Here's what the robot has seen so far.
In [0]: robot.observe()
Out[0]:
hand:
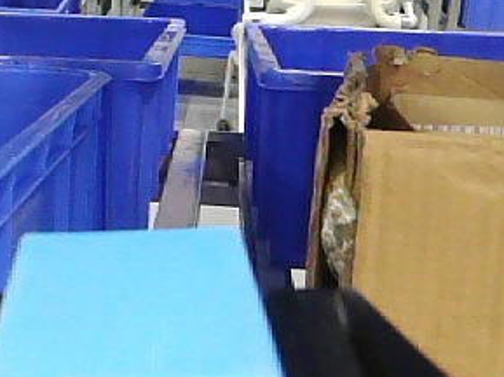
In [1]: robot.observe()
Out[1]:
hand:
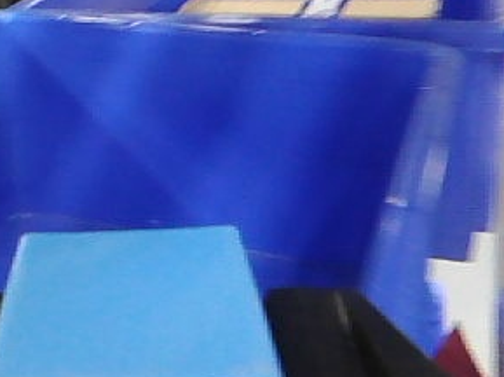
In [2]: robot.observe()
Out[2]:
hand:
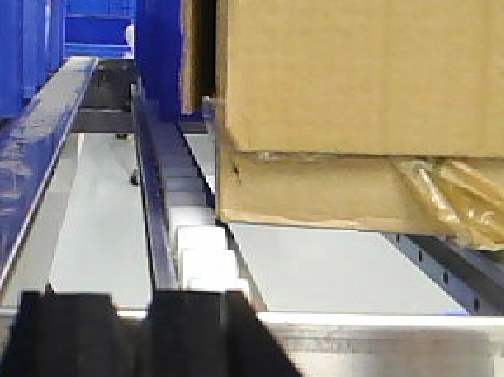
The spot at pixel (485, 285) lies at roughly 15.4 inches from the camera.
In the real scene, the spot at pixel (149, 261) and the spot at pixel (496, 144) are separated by 6.3 inches, point to point.
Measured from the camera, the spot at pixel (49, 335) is 4.0 inches away.
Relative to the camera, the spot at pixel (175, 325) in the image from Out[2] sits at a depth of 4.1 inches.
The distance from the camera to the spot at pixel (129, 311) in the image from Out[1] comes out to 3.8 inches.
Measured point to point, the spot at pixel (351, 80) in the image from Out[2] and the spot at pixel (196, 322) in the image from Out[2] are 11.3 inches apart.
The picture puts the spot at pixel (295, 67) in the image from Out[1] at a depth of 21.0 inches.
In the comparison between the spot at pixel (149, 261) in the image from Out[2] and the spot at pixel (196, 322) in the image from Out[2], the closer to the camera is the spot at pixel (196, 322) in the image from Out[2].
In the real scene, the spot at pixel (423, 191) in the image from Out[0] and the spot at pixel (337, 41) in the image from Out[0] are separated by 26.6 inches, point to point.
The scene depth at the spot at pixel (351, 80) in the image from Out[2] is 15.0 inches.
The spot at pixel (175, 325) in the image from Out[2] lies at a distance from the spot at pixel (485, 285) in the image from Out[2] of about 12.1 inches.
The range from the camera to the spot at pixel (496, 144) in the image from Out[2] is 15.4 inches.
